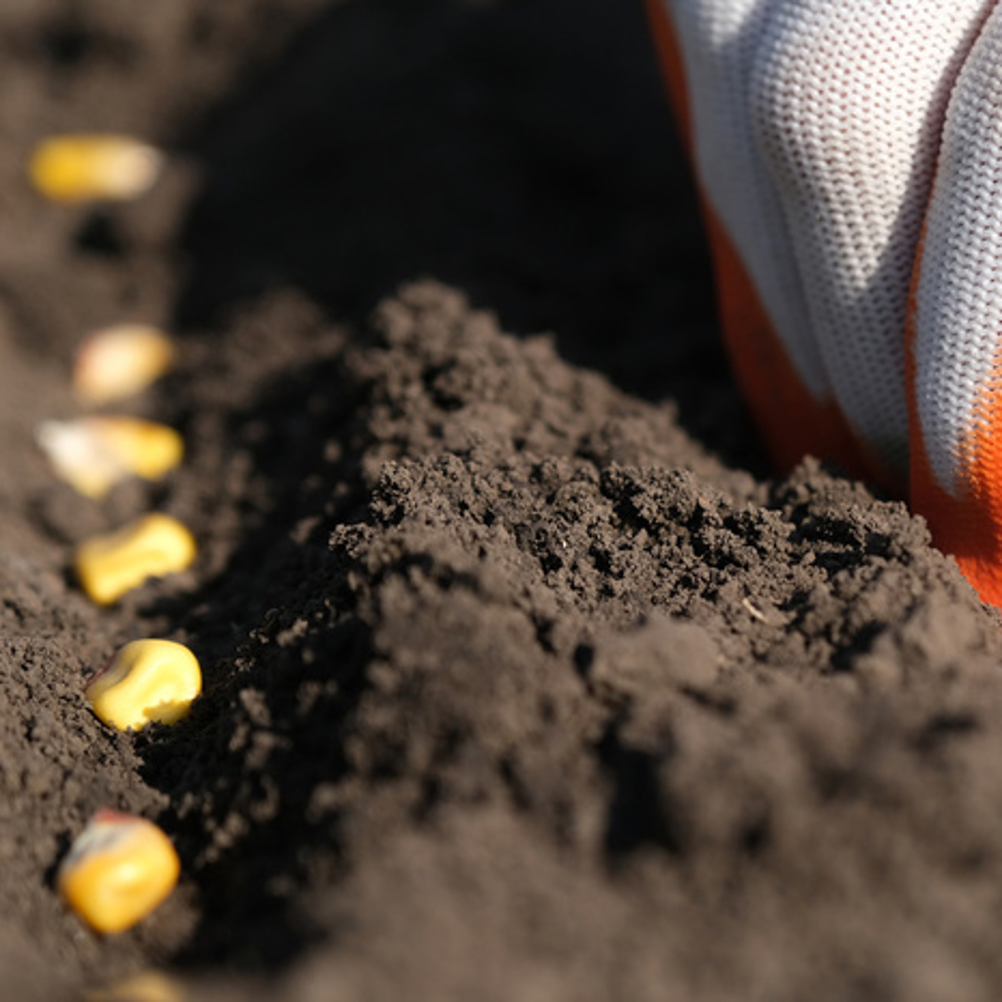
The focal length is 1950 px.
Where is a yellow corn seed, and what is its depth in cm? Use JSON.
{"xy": [108, 450], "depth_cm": 16.0}
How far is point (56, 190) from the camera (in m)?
0.19
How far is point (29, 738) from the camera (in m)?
0.12
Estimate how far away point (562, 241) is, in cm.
17.5
